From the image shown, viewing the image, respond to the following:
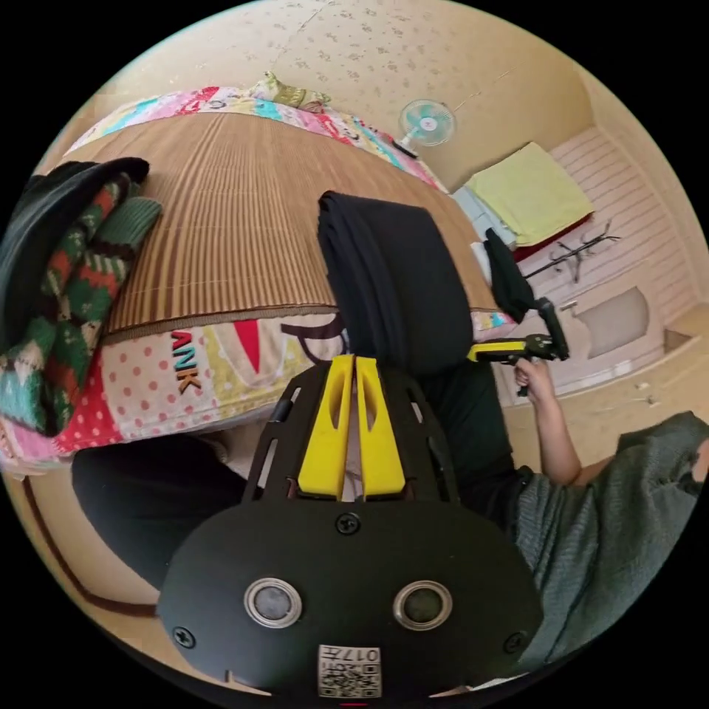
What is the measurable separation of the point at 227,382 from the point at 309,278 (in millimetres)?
203

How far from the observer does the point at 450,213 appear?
940 mm

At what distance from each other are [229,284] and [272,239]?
12.0 centimetres

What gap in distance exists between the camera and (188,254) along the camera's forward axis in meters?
0.21

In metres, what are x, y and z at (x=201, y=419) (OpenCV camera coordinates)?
(-0.200, 0.073, 0.219)

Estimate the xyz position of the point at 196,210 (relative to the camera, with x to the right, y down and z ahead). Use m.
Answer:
(-0.273, -0.257, 0.230)

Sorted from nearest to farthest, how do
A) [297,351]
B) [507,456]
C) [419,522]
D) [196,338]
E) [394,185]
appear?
[419,522], [196,338], [297,351], [507,456], [394,185]

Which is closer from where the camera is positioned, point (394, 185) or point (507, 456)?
point (507, 456)

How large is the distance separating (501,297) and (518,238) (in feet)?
4.67

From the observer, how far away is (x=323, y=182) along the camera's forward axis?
43.5cm

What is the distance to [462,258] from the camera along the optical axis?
2.553 ft

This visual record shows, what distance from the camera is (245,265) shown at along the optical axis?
26.2 centimetres

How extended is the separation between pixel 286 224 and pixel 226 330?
236 millimetres

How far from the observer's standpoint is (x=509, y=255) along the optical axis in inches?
32.65

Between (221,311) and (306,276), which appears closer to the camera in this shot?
(221,311)

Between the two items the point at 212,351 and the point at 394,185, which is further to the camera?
the point at 394,185

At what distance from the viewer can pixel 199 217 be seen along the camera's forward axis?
0.763 ft

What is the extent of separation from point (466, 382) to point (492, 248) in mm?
825

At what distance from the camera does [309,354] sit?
0.949ft

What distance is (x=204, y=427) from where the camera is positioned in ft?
0.74

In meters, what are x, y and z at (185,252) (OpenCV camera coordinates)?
(-0.247, -0.159, 0.213)

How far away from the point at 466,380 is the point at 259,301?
55.4 cm

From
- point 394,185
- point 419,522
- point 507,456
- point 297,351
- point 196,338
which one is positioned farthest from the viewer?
point 394,185
